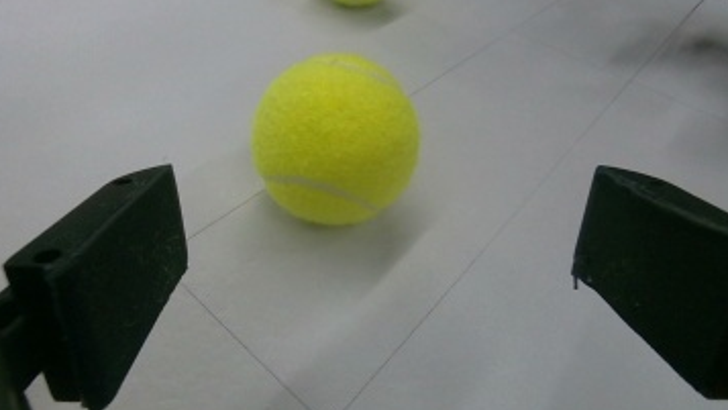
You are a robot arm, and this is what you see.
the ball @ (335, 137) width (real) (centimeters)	6.2
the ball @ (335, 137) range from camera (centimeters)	14.7
